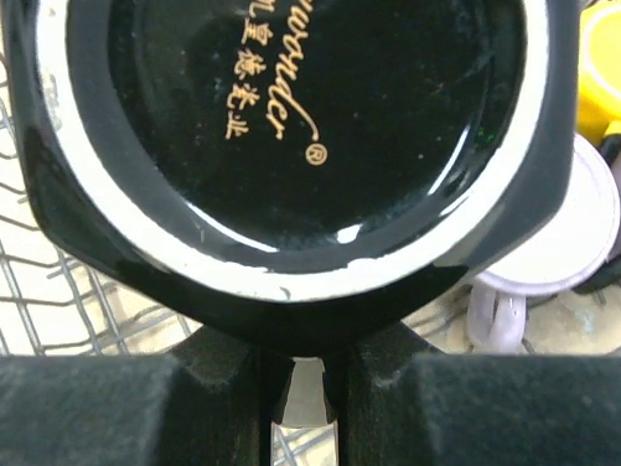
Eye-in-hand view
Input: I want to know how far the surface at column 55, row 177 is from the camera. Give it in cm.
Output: 6.4 centimetres
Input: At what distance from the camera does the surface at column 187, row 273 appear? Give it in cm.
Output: 6.6 centimetres
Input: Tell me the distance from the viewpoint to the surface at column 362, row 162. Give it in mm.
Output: 72 millimetres
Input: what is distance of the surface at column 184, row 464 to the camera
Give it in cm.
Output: 4.3 centimetres
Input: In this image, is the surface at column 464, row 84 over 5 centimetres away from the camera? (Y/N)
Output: Y
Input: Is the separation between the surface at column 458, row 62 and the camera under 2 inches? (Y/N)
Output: N
